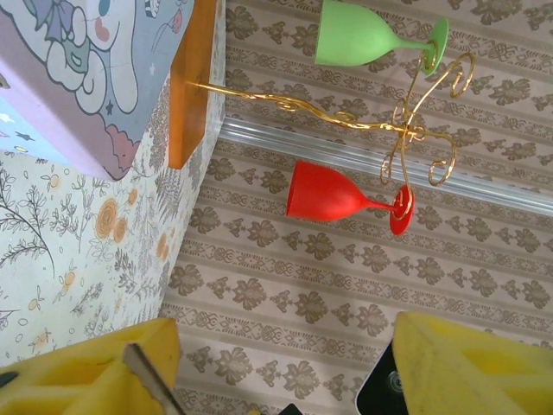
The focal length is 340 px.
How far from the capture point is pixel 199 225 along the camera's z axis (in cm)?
76.2

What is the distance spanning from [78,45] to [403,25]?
0.601 m

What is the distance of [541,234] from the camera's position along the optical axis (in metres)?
0.885

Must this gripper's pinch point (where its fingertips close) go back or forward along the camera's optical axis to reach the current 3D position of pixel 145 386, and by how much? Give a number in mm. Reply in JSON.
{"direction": "back", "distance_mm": 22}

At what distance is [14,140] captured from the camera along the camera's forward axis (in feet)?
0.447

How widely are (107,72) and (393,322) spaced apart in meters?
0.741

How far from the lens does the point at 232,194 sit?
80.6 cm

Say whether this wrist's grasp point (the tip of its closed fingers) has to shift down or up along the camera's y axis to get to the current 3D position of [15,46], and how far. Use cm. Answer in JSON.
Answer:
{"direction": "up", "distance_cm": 7.5}

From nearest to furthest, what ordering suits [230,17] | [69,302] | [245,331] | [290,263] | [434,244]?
[69,302]
[230,17]
[245,331]
[290,263]
[434,244]

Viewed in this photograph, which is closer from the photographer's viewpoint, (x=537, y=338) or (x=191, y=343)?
(x=191, y=343)

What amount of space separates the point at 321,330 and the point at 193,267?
30.1 centimetres

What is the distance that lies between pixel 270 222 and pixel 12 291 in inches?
23.38

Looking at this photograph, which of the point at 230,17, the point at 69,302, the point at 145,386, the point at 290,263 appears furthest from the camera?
the point at 290,263

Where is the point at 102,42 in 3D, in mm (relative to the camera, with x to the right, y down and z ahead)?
(-64, -59, 120)

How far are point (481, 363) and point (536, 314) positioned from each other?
927mm

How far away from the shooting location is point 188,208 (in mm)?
671

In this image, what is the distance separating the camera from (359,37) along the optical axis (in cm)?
43.6

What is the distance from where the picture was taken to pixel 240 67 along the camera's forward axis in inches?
28.14

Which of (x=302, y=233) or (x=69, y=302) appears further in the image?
(x=302, y=233)

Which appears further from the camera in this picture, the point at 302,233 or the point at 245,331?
the point at 302,233

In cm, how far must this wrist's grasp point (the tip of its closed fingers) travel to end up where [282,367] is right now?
62.6

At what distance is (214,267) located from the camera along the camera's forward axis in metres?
0.723

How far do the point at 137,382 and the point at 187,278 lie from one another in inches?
26.21

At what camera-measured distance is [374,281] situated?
0.763m

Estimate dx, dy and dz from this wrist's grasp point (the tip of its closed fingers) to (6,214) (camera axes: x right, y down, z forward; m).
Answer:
(-0.160, -0.030, 0.099)

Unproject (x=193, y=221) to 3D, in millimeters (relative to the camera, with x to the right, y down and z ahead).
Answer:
(-196, 31, 763)

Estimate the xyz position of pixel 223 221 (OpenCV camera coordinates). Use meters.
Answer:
(-0.129, 0.031, 0.773)
